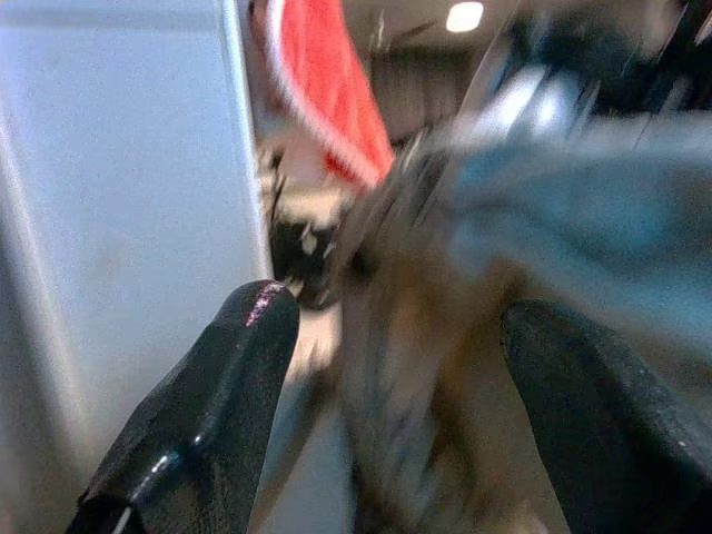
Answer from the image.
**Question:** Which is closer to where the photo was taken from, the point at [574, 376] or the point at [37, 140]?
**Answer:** The point at [574, 376]

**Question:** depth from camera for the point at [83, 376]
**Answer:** 10.7 in

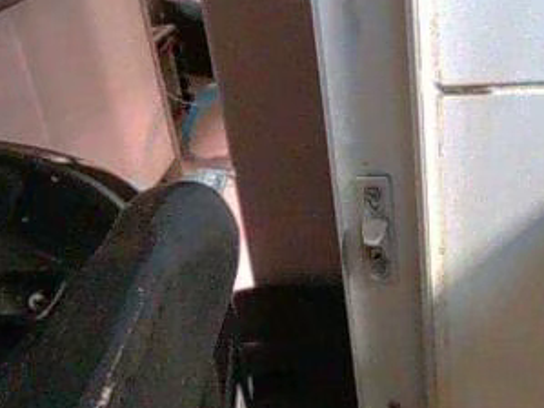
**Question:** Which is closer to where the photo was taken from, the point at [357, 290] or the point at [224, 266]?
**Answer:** The point at [224, 266]

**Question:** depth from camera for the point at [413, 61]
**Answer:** 12.4 in

